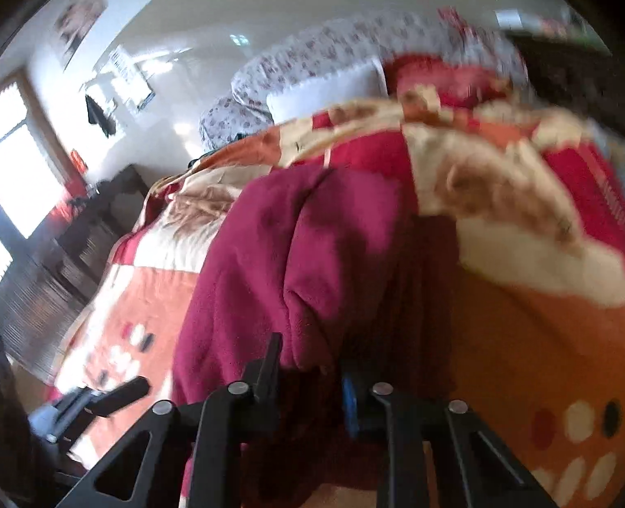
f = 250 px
**How far apart, point to point, are pixel (172, 238) and pixel (490, 344) (millimeters)? Reply in plain English.**
The distance separating pixel (172, 238) and pixel (490, 344) is roughly 432 mm.

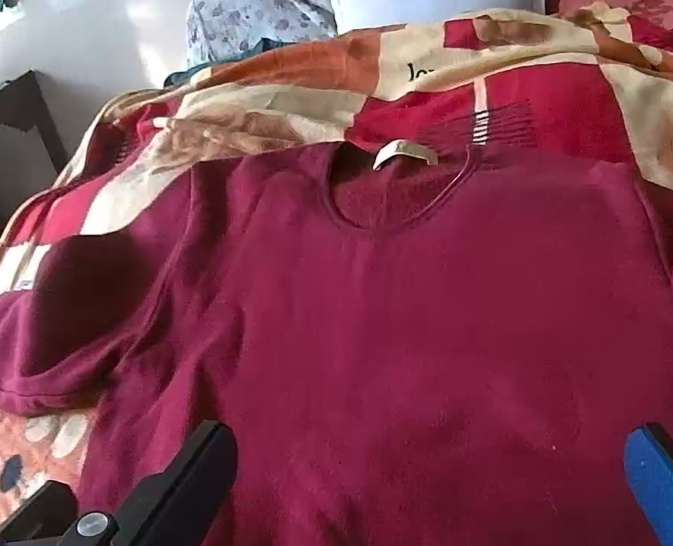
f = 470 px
**How far apart, point to point, are pixel (550, 41) and pixel (361, 224) (millimeters)? Reply in plain English.**
The distance separating pixel (550, 41) and pixel (361, 224) is roughly 353 mm.

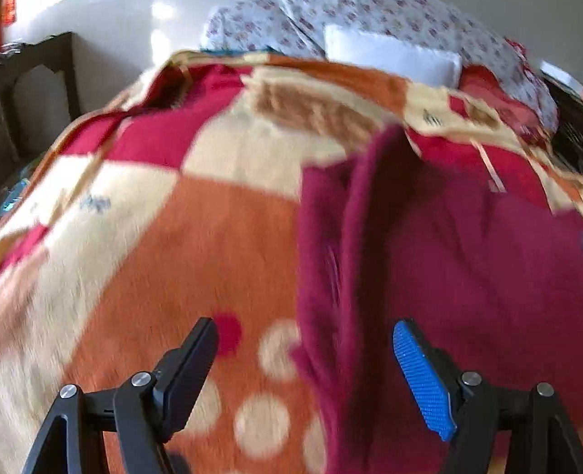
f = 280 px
**How far apart, point to point, are pixel (166, 419) and pixel (287, 57) (millimeters)? Reply in plain English.**
The distance separating pixel (166, 419) and pixel (287, 57) is roughly 514 mm.

